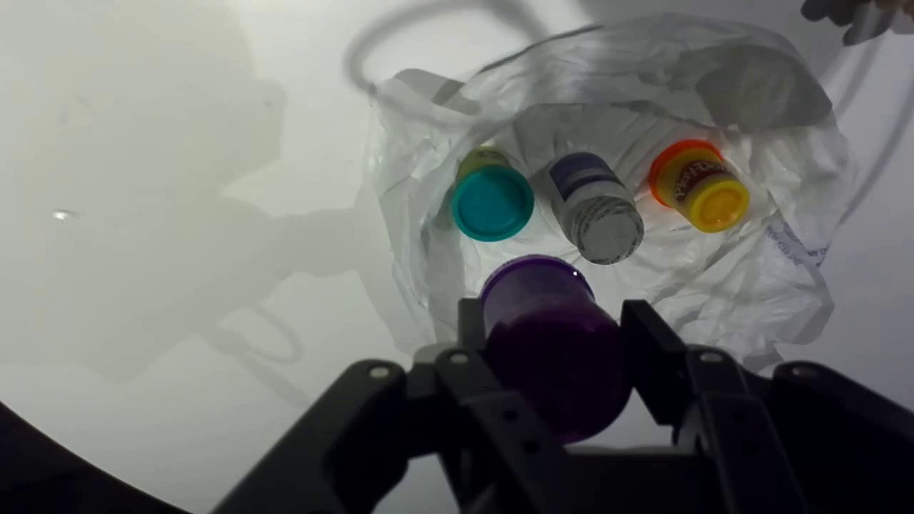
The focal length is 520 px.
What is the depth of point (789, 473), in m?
0.081
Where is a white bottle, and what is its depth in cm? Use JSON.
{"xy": [601, 222], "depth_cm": 29.8}
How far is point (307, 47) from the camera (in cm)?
31.4
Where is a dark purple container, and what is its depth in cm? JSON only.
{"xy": [553, 347], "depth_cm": 14.7}
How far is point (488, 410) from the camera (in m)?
0.097
